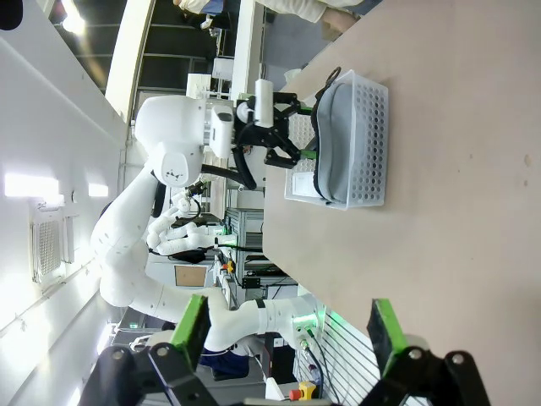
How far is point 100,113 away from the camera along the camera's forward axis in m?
3.576

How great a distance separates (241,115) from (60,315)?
125.88 inches

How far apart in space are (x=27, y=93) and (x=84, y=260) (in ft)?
8.284

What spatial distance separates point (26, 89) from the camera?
5.576ft

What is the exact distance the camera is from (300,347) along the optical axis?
0.957 m

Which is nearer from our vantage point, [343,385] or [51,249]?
[343,385]

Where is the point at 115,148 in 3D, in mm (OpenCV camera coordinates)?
(-2641, -1025, 4639)

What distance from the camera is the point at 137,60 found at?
4.971 m

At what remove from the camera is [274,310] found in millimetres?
941

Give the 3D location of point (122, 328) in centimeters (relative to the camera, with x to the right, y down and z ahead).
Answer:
(-215.6, 174.1, 384.0)

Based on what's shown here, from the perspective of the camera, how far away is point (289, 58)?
9.967ft

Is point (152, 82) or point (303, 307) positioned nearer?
point (303, 307)

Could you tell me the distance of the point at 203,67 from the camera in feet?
18.424

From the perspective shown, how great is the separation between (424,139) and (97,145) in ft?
14.163

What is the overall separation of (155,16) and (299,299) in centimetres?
637.9

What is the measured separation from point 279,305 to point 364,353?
34.2cm

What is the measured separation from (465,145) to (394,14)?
0.273 meters

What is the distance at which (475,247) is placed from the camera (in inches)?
11.14

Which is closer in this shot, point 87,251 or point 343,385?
point 343,385

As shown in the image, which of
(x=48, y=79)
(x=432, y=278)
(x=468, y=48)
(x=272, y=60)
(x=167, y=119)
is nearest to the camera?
(x=468, y=48)

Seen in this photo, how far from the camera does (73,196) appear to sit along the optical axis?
3084 mm

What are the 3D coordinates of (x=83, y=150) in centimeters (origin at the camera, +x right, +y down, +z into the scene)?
(-231.3, -72.3, 321.1)

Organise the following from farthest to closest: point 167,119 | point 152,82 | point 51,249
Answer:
point 152,82 > point 51,249 > point 167,119
